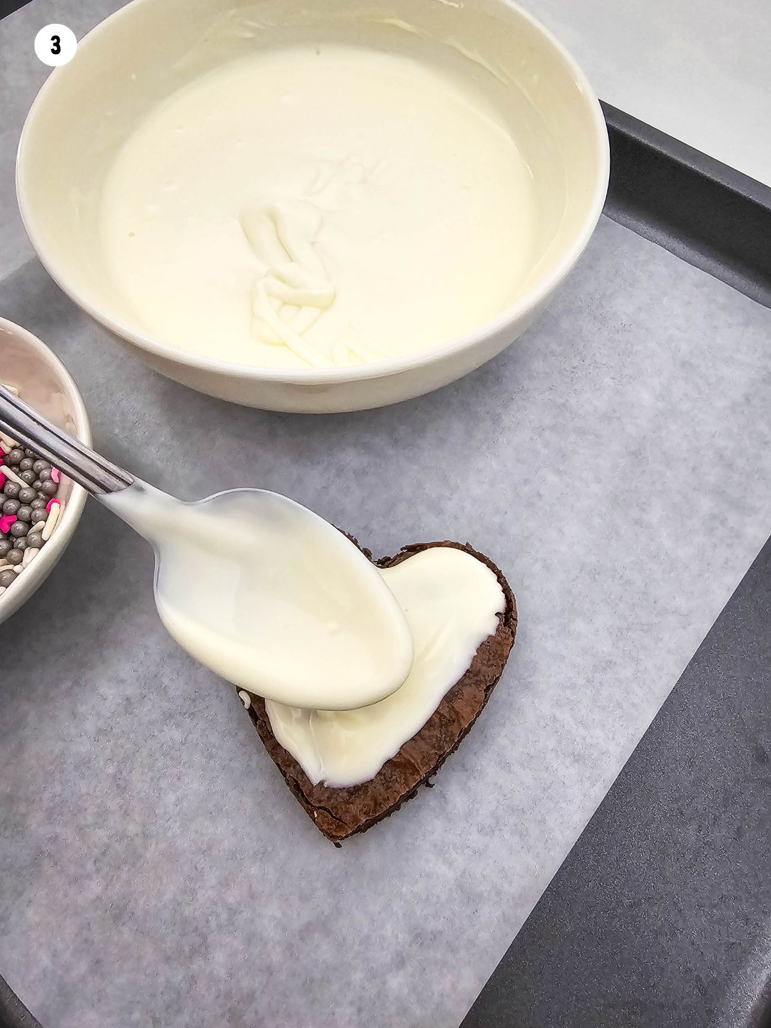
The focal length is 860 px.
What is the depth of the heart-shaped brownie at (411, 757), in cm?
18.9
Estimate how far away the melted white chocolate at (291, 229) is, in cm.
23.0
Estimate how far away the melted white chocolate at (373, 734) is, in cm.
19.4
